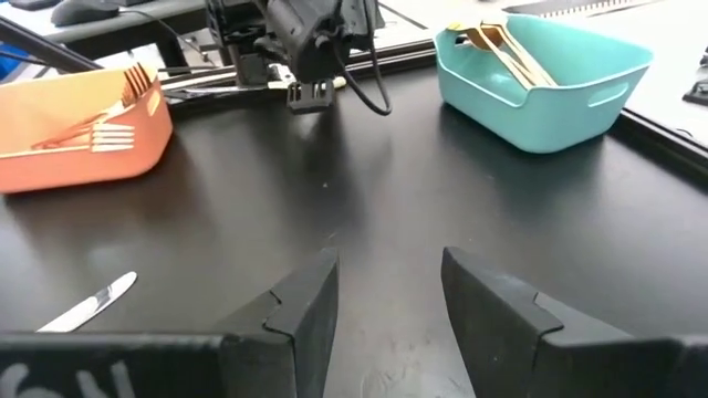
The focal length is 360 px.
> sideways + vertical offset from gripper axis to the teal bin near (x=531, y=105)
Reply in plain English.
Approximately 14.7 cm to the right and 2.2 cm up.
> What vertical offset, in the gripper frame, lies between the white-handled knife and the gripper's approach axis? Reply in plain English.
Target offset 11.7 cm down.
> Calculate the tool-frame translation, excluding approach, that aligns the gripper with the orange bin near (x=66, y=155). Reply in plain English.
To center the orange bin near (x=66, y=155) on the tool axis, the gripper moves 30.3 cm to the left and 2.7 cm down.
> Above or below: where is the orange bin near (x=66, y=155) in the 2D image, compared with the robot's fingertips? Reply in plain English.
The orange bin near (x=66, y=155) appears above the robot's fingertips in the 2D image.
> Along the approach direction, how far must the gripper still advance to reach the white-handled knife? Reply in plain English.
Close to 13.3 cm.
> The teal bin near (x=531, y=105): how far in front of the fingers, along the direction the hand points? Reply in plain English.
24.0 cm ahead.
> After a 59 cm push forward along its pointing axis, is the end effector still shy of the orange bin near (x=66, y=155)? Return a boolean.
False
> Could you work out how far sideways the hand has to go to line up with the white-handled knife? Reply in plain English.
Looks like 22.0 cm to the left.
